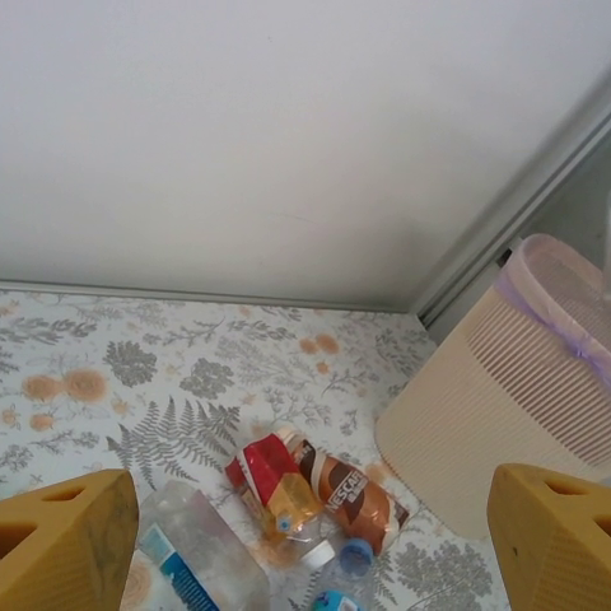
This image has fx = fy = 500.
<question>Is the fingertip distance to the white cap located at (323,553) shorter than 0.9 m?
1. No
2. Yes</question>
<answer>2.</answer>
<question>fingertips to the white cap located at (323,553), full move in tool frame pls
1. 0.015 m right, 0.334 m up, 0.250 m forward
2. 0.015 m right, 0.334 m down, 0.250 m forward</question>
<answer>2.</answer>
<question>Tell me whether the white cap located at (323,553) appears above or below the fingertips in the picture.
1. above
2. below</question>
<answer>2.</answer>
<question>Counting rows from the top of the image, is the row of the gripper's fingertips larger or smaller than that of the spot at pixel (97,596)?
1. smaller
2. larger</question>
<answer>1.</answer>
